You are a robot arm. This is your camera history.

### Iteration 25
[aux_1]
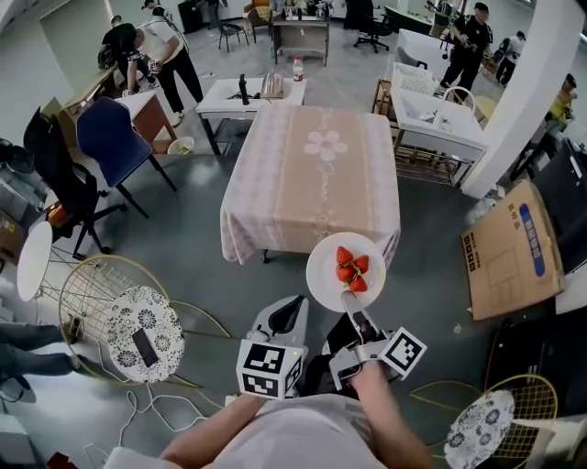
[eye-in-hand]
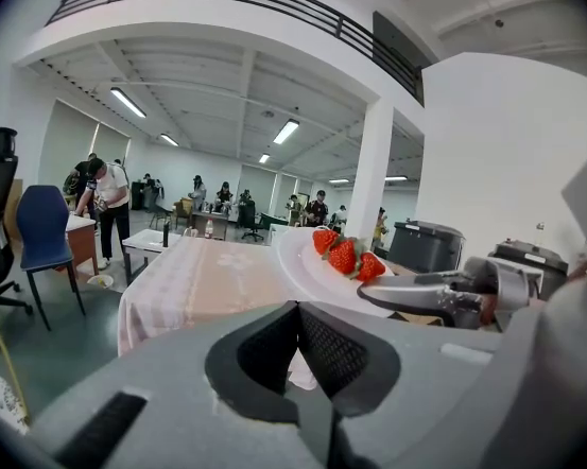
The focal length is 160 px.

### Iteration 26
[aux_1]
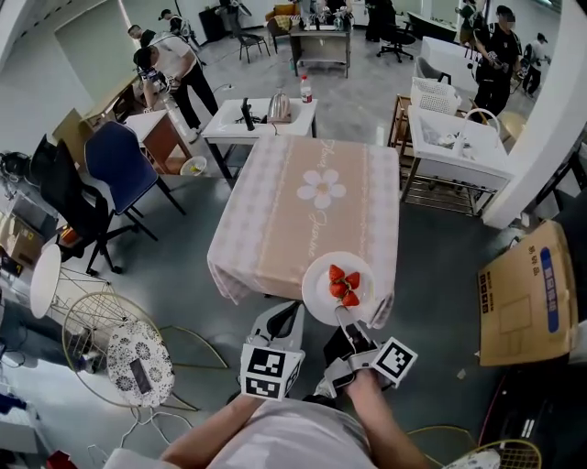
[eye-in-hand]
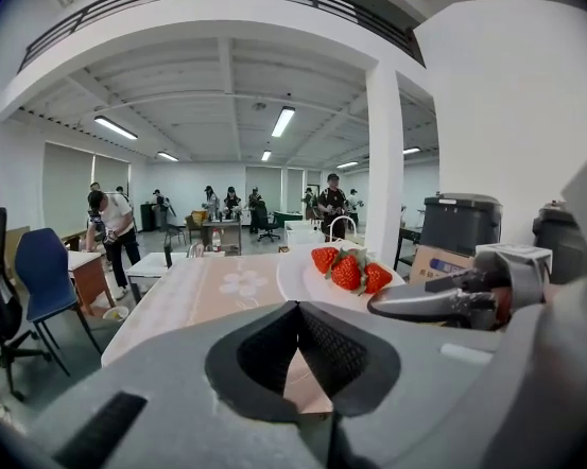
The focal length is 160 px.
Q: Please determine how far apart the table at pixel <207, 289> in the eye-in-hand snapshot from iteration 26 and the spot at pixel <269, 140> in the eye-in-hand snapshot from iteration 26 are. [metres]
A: 4.55 m.
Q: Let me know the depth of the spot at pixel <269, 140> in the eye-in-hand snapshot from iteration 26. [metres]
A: 4.05 m.
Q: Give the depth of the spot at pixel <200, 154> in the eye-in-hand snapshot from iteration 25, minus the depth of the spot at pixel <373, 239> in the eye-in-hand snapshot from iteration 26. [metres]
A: 3.19 m.
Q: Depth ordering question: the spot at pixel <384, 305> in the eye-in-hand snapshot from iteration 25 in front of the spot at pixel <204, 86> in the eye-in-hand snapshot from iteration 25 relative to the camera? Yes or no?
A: Yes.
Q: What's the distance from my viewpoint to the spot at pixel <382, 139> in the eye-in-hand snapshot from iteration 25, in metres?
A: 1.39 m.
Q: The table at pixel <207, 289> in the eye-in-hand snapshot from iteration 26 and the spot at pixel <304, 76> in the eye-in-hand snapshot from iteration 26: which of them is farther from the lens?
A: The spot at pixel <304, 76> in the eye-in-hand snapshot from iteration 26.
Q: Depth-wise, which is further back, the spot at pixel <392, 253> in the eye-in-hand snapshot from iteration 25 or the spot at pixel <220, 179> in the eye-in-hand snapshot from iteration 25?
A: The spot at pixel <220, 179> in the eye-in-hand snapshot from iteration 25.
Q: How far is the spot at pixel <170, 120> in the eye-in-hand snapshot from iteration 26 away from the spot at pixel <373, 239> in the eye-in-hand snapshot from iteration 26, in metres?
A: 4.08 m.
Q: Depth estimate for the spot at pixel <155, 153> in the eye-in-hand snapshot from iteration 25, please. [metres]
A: 4.02 m.
